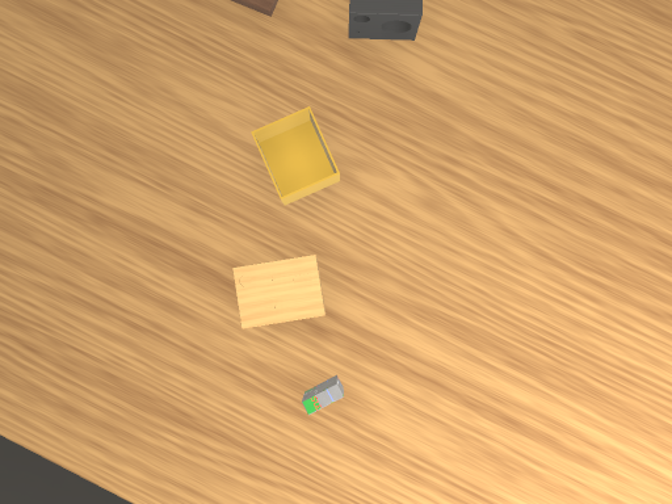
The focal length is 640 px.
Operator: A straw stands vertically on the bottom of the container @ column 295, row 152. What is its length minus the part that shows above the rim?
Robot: approximately 5.2 centimeters
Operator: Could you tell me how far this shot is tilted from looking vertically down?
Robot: approximately 3 degrees
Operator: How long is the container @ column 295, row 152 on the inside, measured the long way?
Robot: approximately 8.5 centimeters
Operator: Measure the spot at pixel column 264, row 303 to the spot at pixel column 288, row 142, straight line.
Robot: approximately 21.5 centimeters
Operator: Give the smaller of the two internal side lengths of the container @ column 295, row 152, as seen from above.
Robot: approximately 7.3 centimeters
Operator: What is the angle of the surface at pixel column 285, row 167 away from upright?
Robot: approximately 90 degrees
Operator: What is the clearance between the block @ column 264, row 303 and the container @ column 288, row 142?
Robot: approximately 7.2 centimeters
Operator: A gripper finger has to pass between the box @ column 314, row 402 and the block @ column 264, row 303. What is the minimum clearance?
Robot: approximately 7.8 centimeters
